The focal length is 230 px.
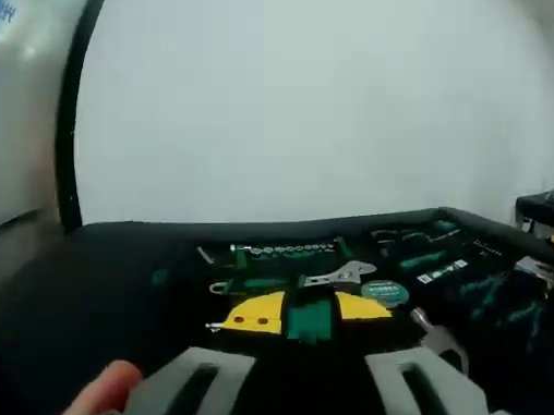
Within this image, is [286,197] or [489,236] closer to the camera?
[489,236]

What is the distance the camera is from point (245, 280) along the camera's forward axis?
0.26m

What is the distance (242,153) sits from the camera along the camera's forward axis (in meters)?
0.54

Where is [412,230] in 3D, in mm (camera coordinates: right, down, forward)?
(270, 51, 405)

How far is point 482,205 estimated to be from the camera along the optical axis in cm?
70.9

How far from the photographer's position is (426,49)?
0.51 m

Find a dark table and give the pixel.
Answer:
(37, 310)

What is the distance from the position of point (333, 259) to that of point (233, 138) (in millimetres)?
371

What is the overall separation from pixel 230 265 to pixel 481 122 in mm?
1013

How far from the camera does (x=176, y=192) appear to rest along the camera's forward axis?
54.3 cm

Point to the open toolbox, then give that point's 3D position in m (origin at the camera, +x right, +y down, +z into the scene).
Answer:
[310,269], at (0.041, 0.080, 0.287)

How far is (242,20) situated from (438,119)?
2.215 ft

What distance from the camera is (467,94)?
1.854 feet

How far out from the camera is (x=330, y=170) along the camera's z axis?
0.58 m

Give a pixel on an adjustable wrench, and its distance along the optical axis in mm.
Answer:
(340, 275), 268 mm

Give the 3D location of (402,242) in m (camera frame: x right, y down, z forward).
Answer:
(0.216, 0.064, 0.355)

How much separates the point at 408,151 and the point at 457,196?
1.044 feet

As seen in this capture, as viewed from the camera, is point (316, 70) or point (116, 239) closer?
point (116, 239)

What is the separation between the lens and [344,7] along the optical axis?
45.7 cm

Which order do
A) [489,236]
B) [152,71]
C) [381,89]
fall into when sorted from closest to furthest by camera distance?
[489,236] → [152,71] → [381,89]
